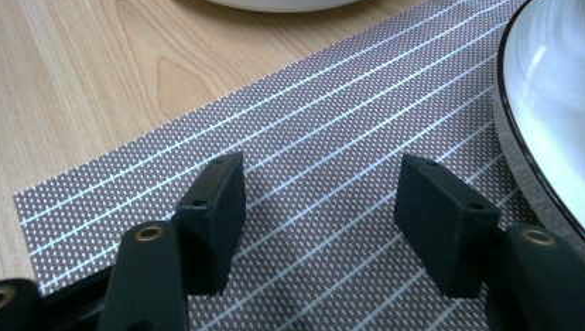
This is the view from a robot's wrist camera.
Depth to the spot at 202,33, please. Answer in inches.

about 6.2 inches

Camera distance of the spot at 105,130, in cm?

about 12.5 centimetres

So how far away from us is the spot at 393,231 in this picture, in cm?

about 10.6 centimetres

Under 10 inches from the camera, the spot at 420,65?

yep

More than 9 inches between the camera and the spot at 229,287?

nope

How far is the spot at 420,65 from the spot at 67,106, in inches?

about 6.4 inches

